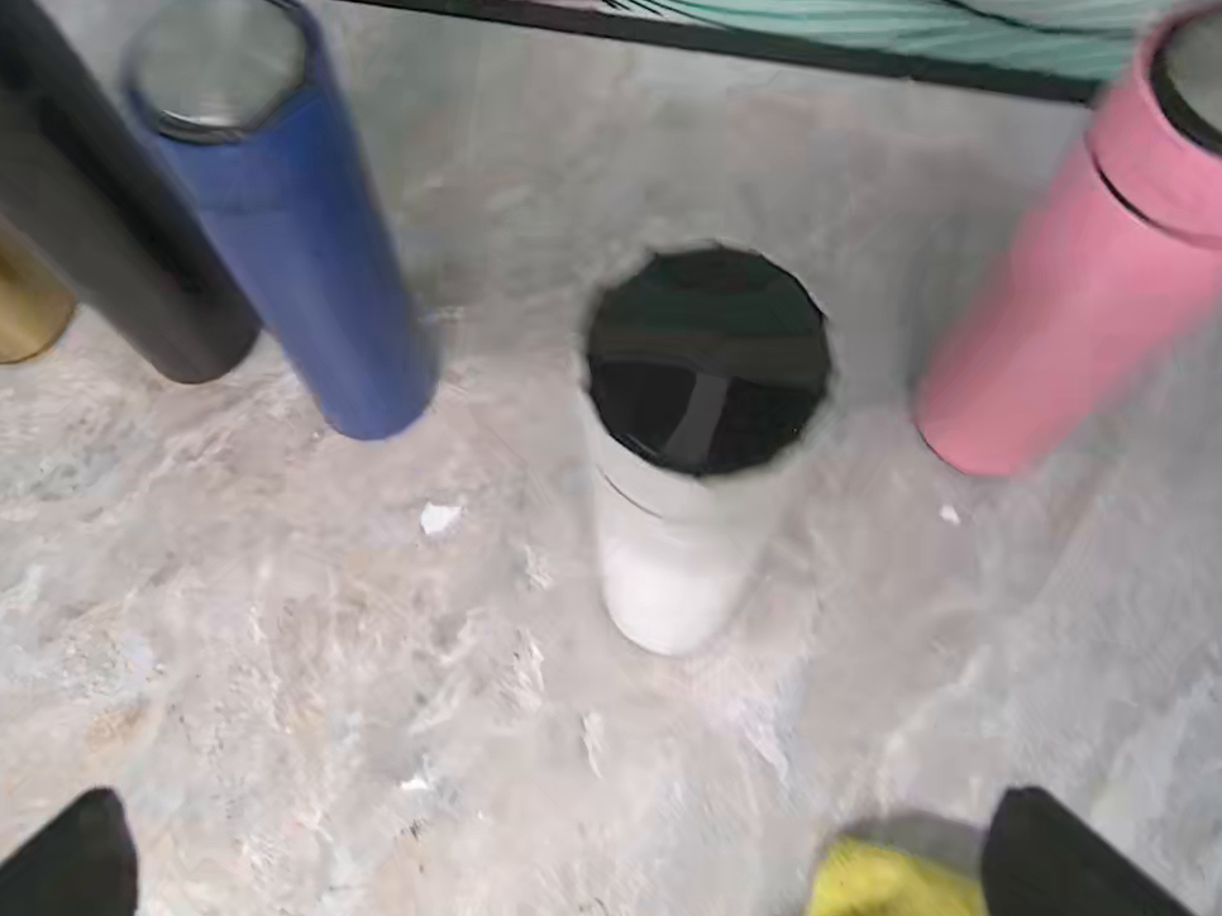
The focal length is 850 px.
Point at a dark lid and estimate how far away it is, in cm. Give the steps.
Position in the image: (705, 339)
Opposite edges: (589, 377), (826, 345)
Apparent span = sqrt((826 - 589)**2 + (377 - 345)**2) = 239 px
Physical span ~ 5.7 cm
Depth = focal length * physical span / apparent span = 850 * 5.7 / 239 = 20.3 cm
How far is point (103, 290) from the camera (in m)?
0.389
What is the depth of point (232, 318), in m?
0.450
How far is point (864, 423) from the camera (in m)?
0.434
